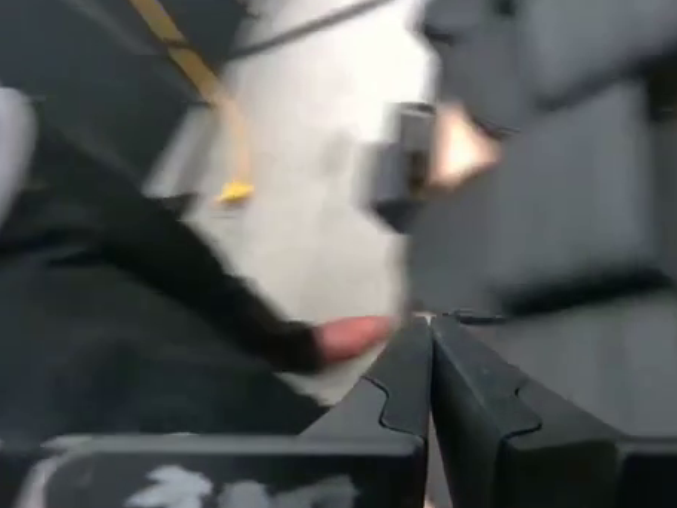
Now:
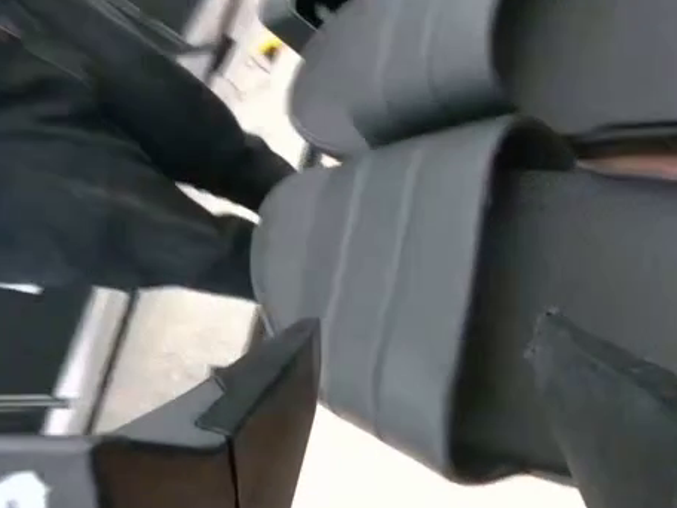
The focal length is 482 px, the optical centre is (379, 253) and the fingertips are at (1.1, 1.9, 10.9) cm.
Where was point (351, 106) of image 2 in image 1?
[485, 280]
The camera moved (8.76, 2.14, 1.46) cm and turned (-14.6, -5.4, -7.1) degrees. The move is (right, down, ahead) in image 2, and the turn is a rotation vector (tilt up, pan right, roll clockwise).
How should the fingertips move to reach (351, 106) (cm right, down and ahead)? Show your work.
Same point in image 1: (485, 280)
Lens distortion: small
With the camera's turn undone = (485, 280) rotated by (14.6, 5.4, 7.1) degrees = (539, 172)
Disparity in x = 539 - 351 = 188 px
Pixels from centre = 539 - 379 = 160 px
Depth = (focal length · move right - pixels from centre · move ahead) / disparity = (482 · 8.76 - 160 · 1.46) / 188 = (4222.32 - 233.6) / 188 = 3988.72 / 188 = 21.2 cm
Right of the camera = (x - centre x) · depth / focal length = (351 - 379) · 21.2 / 482 = -1.2 cm
Down from the camera = (y - centre y) · depth / focal length = (106 - 253) · 21.2 / 482 = -6.5 cm
Offset = (right, down, depth) - fingertips = (-1.2, -6.5, 21.2) - (1.1, 1.9, 10.9) = (-2.3, -8.4, 10.3) cm
Would the fingertips close on that exact spot? no
